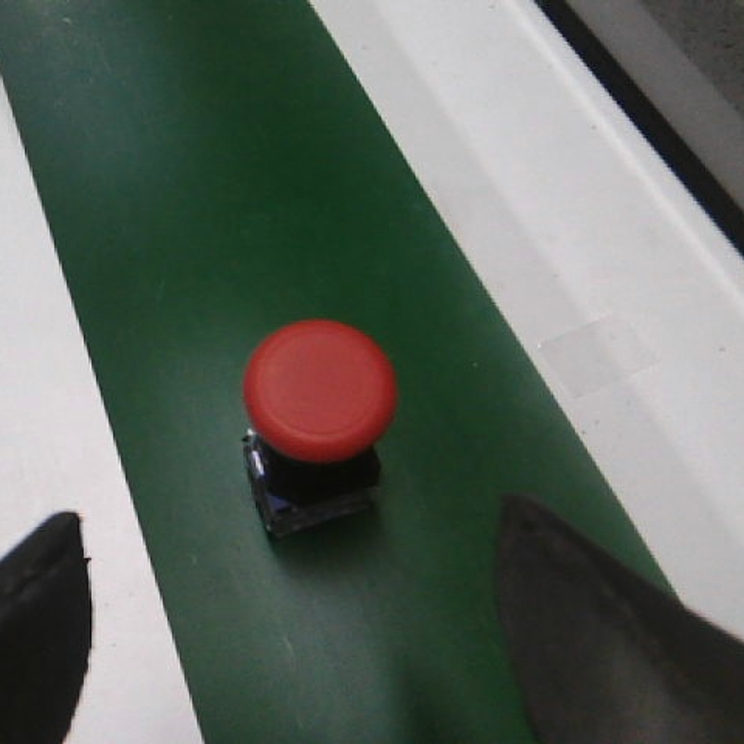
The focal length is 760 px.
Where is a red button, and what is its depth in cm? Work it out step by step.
Location: (318, 378)
Endpoints: (244, 391), (396, 391)
Apparent span = 396 − 244 = 152 px
Real span ≈ 3.7 cm
Depth = focal length × real span ÷ apparent span = 760 × 3.7 ÷ 152 = 18.5 cm
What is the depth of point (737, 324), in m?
0.359
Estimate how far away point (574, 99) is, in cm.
42.5
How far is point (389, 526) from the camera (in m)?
0.240
